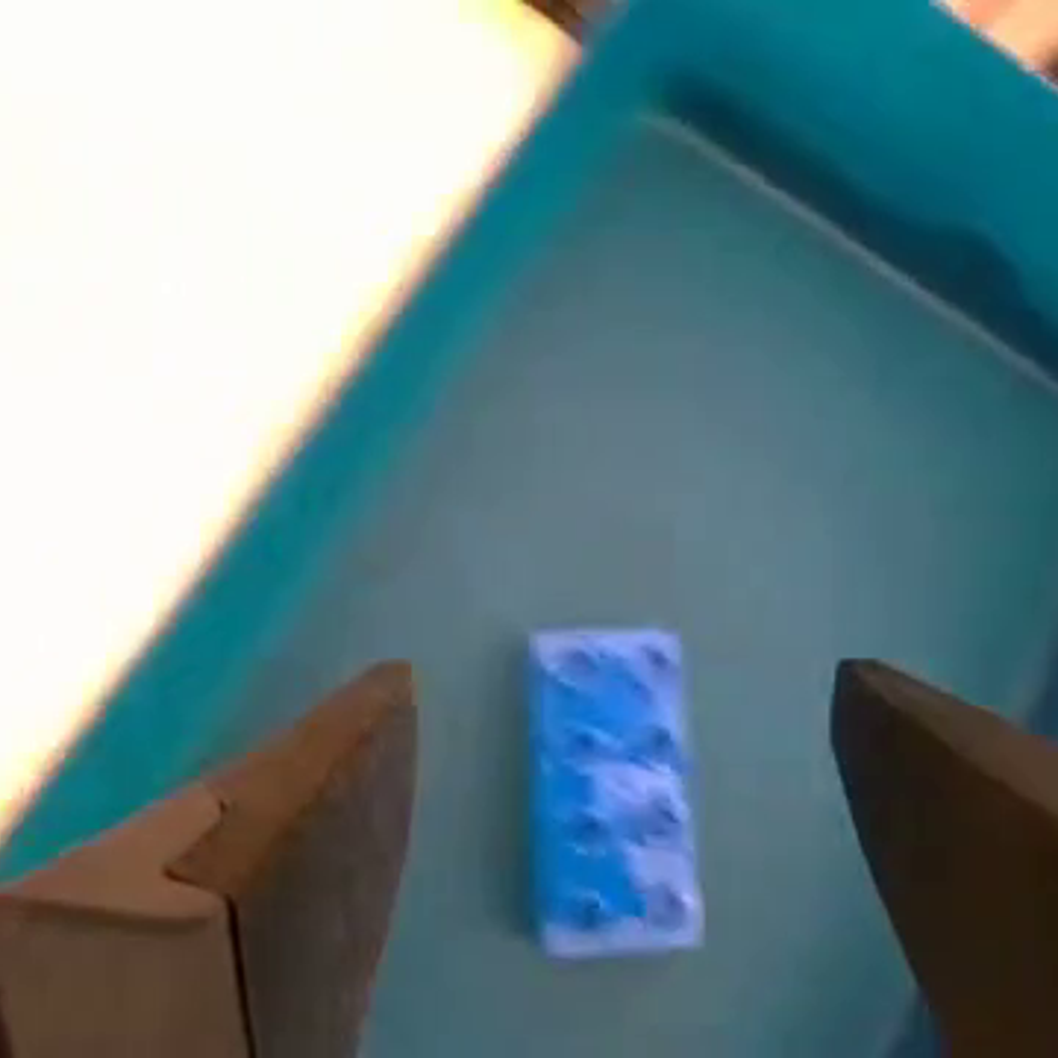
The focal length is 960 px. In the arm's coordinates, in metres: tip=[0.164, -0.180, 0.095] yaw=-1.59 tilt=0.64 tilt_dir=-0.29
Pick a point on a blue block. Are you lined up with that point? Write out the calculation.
Blue block: at (612, 792)
Where the gripper would land if lowered vertically: (493, 735)
Error right in the image: about 0.021 m
Error up in the image: about -0.012 m
Image right, in the arm's axes = (cos(yaw), sin(yaw)) = (cos(-1.59), sin(-1.59)) = (-0.019, -1.000)
Image up, in the arm's axes = (-sin(yaw), cos(yaw)) = (1.000, -0.019)
Move = error right * image right + error up * image up = 0.021 * (-0.019, -1.000) + (-0.012) * (1.000, -0.019) = (-0.012, -0.021) m
New position = tip + move = (0.164, -0.180) + (-0.012, -0.021) = (0.152, -0.201) m
Distance to move = sqrt((-0.012)^2 + (-0.021)^2) = 0.024 m
Lined up (within 0.02 m)? 0.024 >= 0.02, so no
